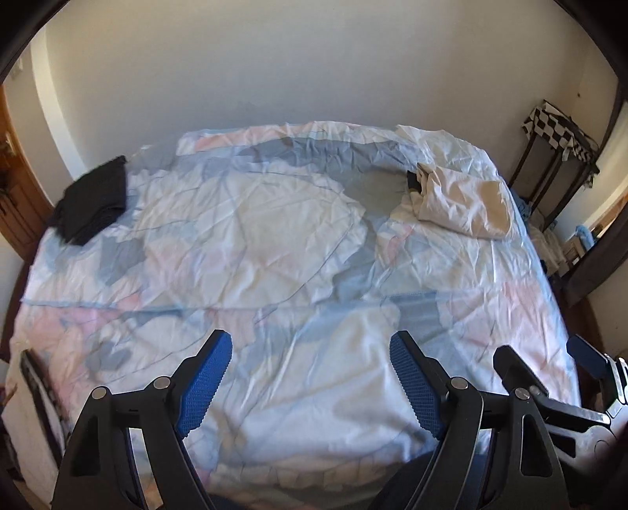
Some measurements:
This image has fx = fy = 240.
Question: Under 0.8 metres from the camera, the wrinkled duvet near <274, 235>? Return a boolean.
Answer: true

Question: Under 0.2 metres from the camera, the surface at <300, 428>? Return a boolean.
Answer: false

Question: Under 0.8 metres from the camera, the surface at <266, 133>? Return a boolean.
Answer: true

